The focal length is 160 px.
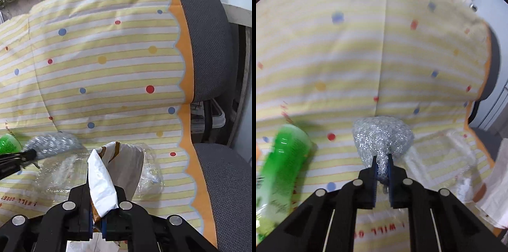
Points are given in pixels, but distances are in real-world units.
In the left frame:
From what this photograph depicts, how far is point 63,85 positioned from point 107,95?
0.085m

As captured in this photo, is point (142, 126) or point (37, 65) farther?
point (142, 126)

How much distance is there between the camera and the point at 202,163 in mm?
278

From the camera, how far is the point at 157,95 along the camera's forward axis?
29.8 centimetres

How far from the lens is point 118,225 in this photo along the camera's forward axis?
70mm

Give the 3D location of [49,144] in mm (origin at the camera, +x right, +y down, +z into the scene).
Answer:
(-144, 36, 282)

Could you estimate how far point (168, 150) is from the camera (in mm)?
326

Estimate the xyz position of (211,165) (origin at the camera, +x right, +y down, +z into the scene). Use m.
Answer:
(0.164, 0.071, 0.269)

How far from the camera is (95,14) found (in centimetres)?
23.9

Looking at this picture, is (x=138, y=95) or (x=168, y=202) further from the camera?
(x=138, y=95)

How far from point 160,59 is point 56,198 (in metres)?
0.305

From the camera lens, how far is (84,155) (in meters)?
0.313

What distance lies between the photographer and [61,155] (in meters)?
0.305

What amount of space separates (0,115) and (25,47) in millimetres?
205

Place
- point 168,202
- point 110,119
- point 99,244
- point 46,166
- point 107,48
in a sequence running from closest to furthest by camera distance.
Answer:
1. point 99,244
2. point 168,202
3. point 107,48
4. point 46,166
5. point 110,119

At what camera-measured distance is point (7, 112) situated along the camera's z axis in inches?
12.88

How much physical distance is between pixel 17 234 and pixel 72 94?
0.277m

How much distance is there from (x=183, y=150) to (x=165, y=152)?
41mm

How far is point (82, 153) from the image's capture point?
318 mm

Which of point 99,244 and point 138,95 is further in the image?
point 138,95

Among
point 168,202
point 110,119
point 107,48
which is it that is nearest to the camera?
point 168,202

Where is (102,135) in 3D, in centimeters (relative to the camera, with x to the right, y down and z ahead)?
(-5.1, 2.0, 35.3)

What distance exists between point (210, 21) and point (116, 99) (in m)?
0.248
